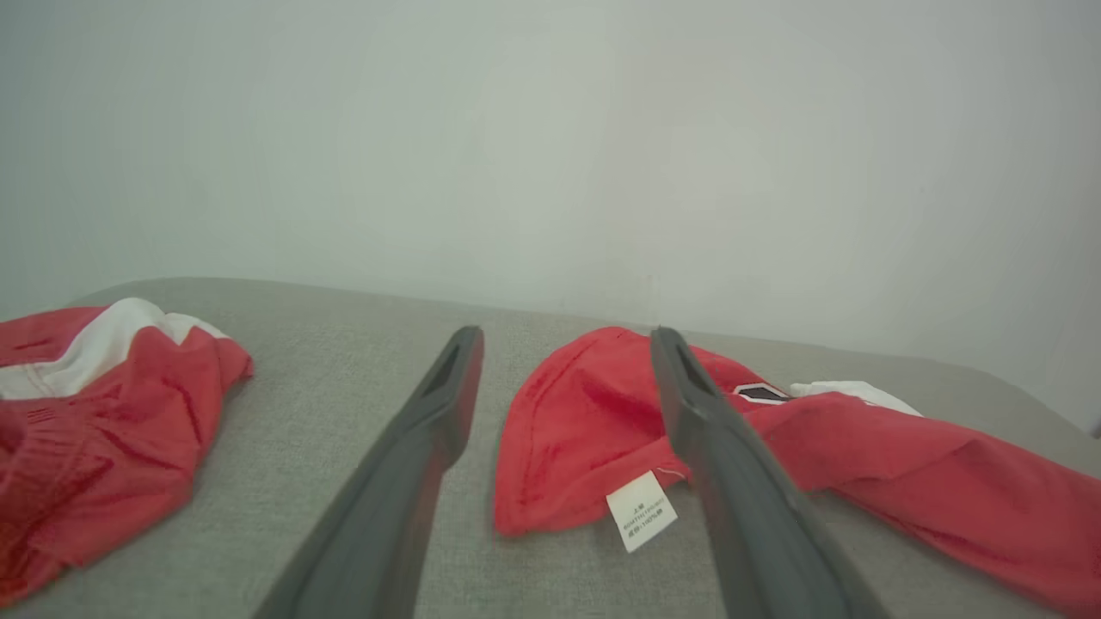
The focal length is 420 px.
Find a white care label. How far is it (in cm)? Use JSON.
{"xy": [643, 514], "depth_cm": 18.6}
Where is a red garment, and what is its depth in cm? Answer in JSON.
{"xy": [984, 499], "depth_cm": 22.2}
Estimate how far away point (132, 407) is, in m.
0.203
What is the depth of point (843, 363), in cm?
45.8
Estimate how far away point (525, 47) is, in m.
0.470
